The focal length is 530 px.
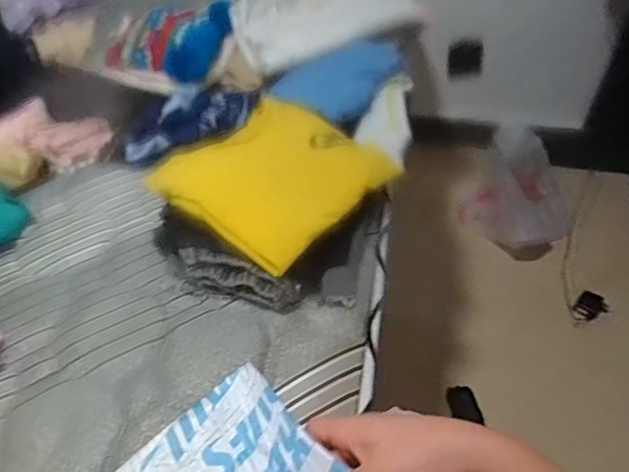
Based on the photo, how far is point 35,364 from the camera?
0.544 metres

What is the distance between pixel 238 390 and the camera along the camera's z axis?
0.503m

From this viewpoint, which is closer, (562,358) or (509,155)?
(562,358)

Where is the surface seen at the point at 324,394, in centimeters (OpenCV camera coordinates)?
(0.8, 16.4, 55.7)

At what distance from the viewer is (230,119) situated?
0.839 meters

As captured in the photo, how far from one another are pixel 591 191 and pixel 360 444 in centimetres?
114.3

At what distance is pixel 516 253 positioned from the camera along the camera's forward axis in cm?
131.8

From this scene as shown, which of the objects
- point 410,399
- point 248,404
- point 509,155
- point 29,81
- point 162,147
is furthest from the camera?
point 509,155

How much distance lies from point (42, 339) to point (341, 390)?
0.335 metres

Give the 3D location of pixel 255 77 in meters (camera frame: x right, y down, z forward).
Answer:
(-0.111, -0.294, 0.968)

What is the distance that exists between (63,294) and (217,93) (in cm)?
47.0

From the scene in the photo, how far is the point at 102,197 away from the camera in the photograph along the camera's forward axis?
2.397ft

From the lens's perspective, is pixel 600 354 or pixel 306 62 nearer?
pixel 306 62

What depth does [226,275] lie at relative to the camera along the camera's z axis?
0.590 metres

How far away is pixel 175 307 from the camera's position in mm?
601

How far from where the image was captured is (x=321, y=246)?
2.007 feet

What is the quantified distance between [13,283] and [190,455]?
33.8cm

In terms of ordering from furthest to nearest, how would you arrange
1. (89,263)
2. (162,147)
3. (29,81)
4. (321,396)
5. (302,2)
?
(302,2) → (29,81) → (162,147) → (89,263) → (321,396)

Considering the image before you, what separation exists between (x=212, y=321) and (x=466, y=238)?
0.998 m

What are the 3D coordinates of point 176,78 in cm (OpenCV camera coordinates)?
(-23.6, -27.0, 87.5)

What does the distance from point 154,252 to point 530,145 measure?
3.455 ft

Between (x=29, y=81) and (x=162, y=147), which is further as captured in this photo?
(x=29, y=81)

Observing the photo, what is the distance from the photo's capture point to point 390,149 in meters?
0.789
